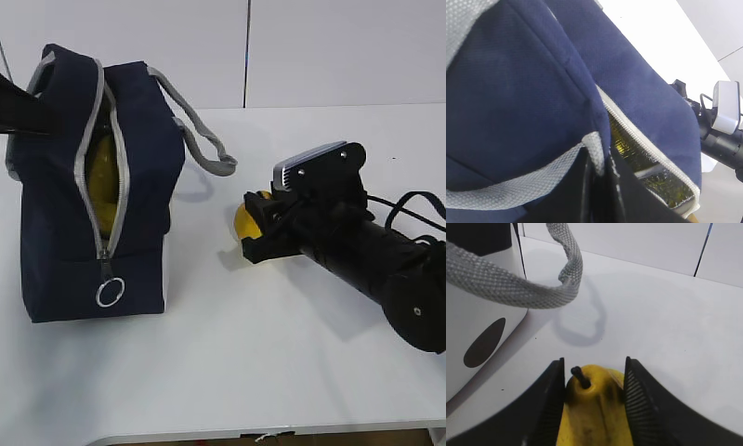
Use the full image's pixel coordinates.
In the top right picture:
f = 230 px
The depth of pixel [535, 110] is 11.8 cm.
Along the camera's viewing axis, pixel [515, 166] is 12.7 cm out.
The actual distance between pixel [581, 212] and pixel [592, 185] is close to 3.5 cm.
Between pixel [588, 146] and pixel [535, 110], the distance is 3.5 cm.
The depth of pixel [581, 212] is 6.5 cm.
Taking pixel [630, 215] as the reference, pixel [592, 185] is farther away by 3.7 cm.
The camera is separated from pixel [614, 177] by 8.7 cm.
